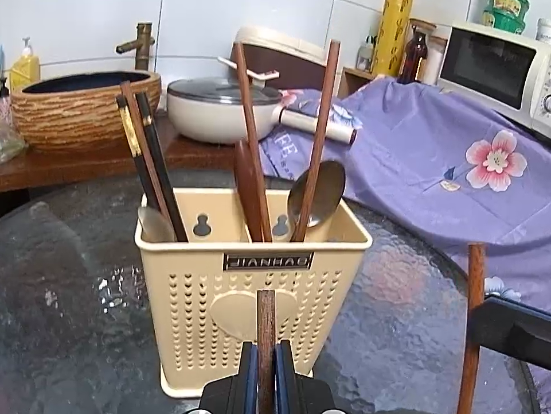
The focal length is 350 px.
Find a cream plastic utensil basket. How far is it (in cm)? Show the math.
Location: (203, 281)
Edge pixels: (149, 299), (361, 260)
Apparent size = sqrt((361 - 149)^2 + (299 - 260)^2) = 216 px
True size: about 13.4 cm
Depth = focal length * true size / apparent size = 350 * 13.4 / 216 = 21.7 cm
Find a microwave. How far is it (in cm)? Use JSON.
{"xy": [531, 82], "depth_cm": 61.1}
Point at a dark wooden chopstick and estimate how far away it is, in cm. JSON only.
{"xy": [299, 232], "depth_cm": 25.2}
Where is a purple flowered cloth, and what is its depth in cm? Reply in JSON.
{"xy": [433, 159], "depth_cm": 80.7}
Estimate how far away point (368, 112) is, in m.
0.974
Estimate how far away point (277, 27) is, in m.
1.012
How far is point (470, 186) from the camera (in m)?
0.724
